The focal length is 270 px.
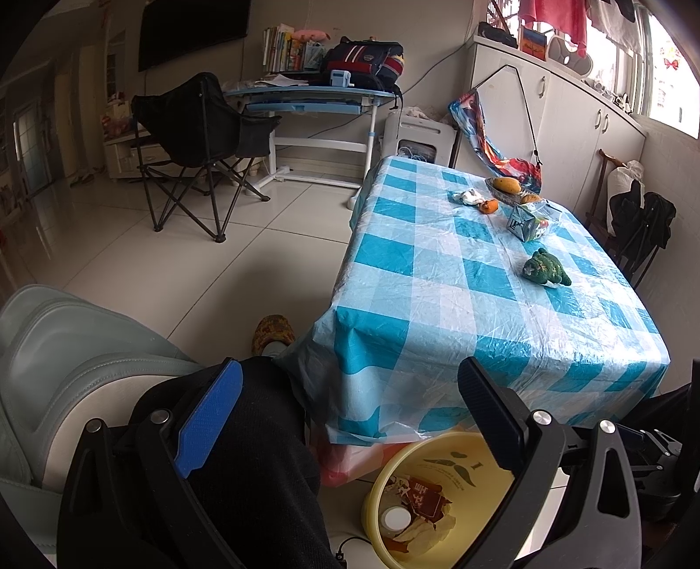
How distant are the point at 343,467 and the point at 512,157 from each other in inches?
57.61

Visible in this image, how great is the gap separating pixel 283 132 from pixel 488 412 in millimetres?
1776

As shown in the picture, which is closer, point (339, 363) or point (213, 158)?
point (339, 363)

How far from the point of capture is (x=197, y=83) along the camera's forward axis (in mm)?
591

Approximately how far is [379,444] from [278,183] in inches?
59.71

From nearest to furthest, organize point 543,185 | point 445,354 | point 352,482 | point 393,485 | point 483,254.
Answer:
1. point 445,354
2. point 483,254
3. point 393,485
4. point 352,482
5. point 543,185

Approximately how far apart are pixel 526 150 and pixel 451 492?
1458 mm

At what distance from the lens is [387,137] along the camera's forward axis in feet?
3.978

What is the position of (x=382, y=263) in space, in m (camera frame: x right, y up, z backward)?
(0.031, 0.020, -0.252)

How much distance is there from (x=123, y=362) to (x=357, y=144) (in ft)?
4.617

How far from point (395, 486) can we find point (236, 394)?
45.5 centimetres

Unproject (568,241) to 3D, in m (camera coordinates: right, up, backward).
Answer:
(0.396, 0.077, -0.370)

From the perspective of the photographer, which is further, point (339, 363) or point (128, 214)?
point (128, 214)

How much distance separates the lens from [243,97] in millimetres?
1029

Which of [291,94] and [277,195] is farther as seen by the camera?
[277,195]

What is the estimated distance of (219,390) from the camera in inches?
3.47

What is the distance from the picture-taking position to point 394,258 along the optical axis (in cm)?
26.1

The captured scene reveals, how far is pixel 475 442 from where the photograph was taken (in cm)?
29.2

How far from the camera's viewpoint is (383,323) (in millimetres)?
197

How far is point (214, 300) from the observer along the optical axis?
0.771 m

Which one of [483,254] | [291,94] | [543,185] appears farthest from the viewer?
[543,185]

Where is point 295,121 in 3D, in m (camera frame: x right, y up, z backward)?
(-0.334, 0.997, -1.419)

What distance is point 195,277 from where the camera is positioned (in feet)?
2.746
